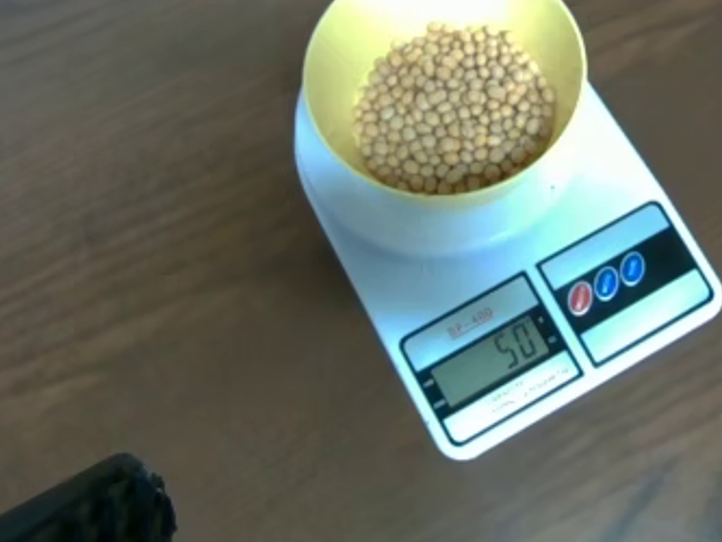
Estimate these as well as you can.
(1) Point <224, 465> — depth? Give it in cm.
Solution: 35
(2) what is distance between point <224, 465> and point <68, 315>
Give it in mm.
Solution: 115
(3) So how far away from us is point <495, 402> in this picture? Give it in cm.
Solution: 31
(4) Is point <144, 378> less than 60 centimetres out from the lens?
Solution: Yes
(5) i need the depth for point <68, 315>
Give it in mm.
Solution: 390
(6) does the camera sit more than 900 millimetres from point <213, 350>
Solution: No
